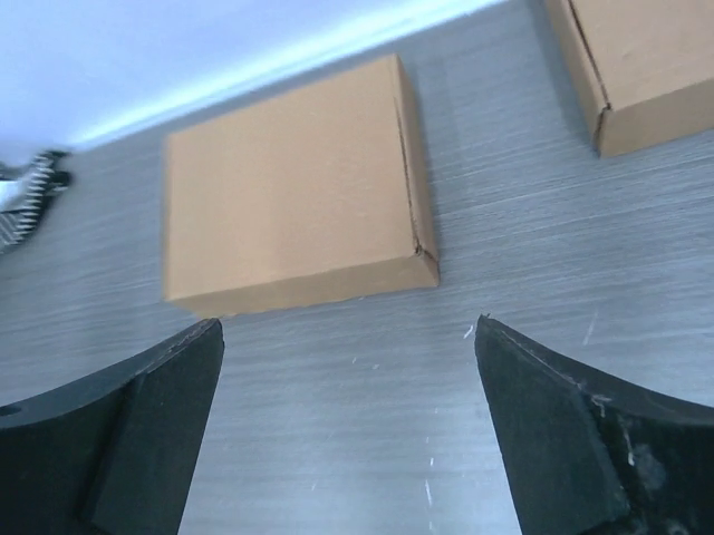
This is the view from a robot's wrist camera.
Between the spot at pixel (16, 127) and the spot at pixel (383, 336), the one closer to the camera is the spot at pixel (383, 336).
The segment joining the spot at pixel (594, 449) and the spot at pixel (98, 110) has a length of sixty-seven centimetres.
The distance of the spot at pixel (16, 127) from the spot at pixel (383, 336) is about fifty-nine centimetres.
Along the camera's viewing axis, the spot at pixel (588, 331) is thirty-four centimetres out.
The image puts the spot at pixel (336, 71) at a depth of forty-seven centimetres.
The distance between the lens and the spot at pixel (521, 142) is thirty-eight centimetres.
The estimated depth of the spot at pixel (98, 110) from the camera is fifty-eight centimetres.
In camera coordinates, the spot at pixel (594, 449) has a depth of eight centimetres.
